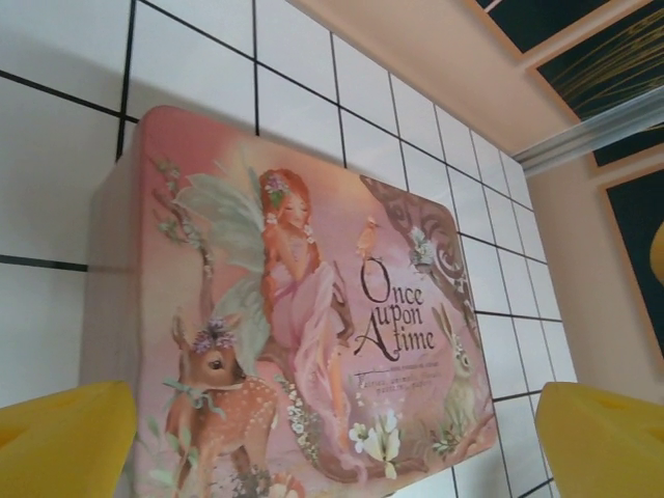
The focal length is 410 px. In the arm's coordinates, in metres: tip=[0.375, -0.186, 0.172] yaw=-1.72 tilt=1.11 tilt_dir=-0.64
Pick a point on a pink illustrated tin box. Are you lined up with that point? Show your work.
Pink illustrated tin box: at (291, 291)
Where the gripper would land, going straight down: (187, 415)
Gap right in the picture ≈ 0.042 m
Gap up in the picture ≈ 0.057 m
Picture right, in the arm's axes = (cos(yaw), sin(yaw)) = (cos(-1.72), sin(-1.72)) = (-0.149, -0.989)
Picture up, in the arm's axes = (-sin(yaw), cos(yaw)) = (0.989, -0.149)
Move = gap right × picture right + gap up × picture up = 0.042 × (-0.149, -0.989) + 0.057 × (0.989, -0.149) = (0.050, -0.050) m
Target = tip + move = (0.375, -0.186) + (0.050, -0.050) = (0.425, -0.236) m
Length of the move = √(0.050² + (-0.050)²) = 0.071 m
Lined up (within 0.02 m)? 0.071 ≥ 0.02, so no
